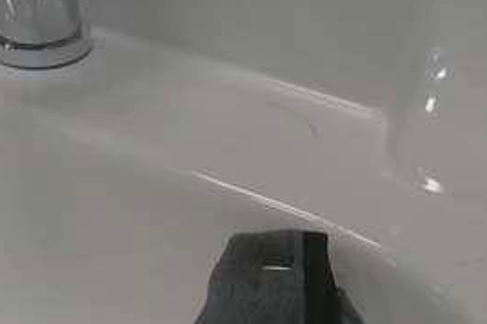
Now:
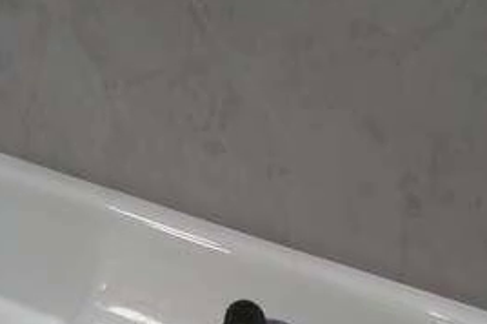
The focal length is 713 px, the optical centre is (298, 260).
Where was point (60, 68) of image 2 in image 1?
out of view
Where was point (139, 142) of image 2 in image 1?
out of view
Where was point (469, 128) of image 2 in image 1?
out of view
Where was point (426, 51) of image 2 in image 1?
out of view
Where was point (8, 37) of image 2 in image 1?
out of view
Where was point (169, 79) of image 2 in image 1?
out of view
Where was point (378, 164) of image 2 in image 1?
out of view
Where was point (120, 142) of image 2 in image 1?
out of view
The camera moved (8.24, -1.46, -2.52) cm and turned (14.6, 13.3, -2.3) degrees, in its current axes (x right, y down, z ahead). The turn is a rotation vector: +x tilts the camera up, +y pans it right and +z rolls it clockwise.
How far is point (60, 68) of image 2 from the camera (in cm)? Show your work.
Match in image 1: out of view, so can't triangulate
Depth by eye: about 36.1 cm
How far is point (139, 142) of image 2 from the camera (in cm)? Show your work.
Match in image 1: out of view, so can't triangulate
Depth by eye: about 36.4 cm
